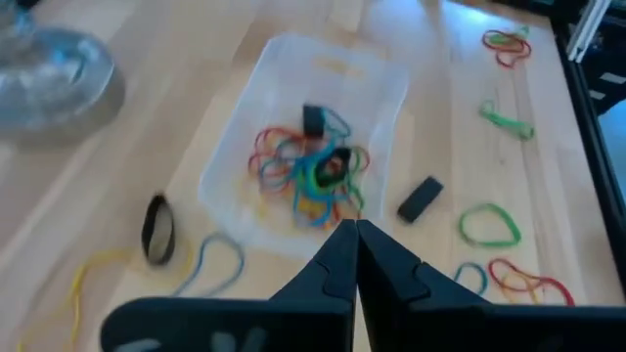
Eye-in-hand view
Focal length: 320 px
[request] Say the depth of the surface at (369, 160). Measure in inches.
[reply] 13.6
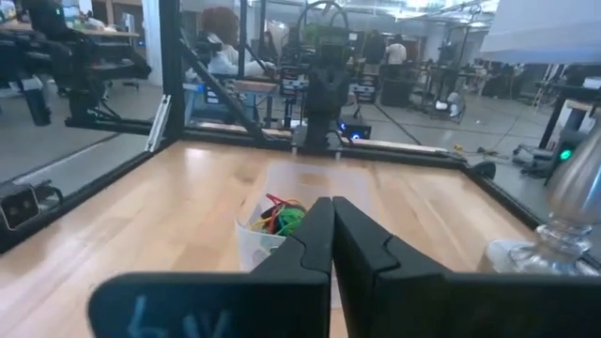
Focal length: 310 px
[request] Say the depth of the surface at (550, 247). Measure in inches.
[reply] 12.9
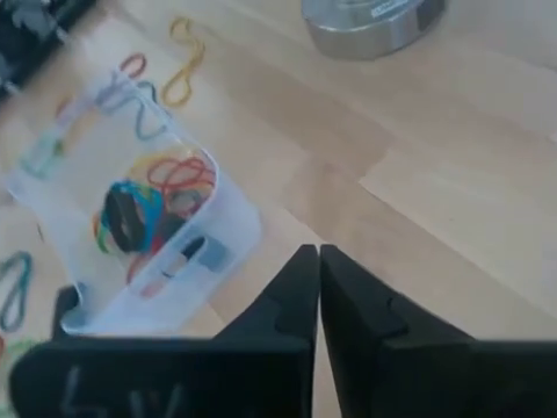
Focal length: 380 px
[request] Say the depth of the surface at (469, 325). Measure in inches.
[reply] 8.4
